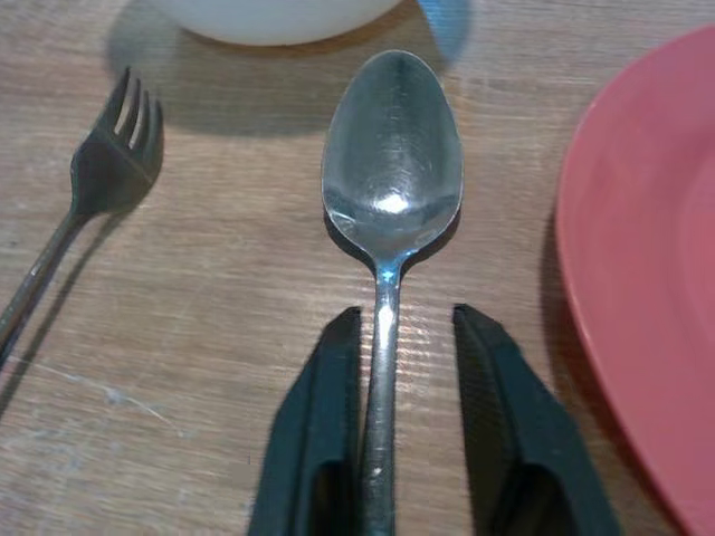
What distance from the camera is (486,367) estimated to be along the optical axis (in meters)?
0.082

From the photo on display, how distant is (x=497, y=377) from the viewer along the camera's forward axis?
3.10 inches

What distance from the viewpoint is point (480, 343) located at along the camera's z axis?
0.291ft
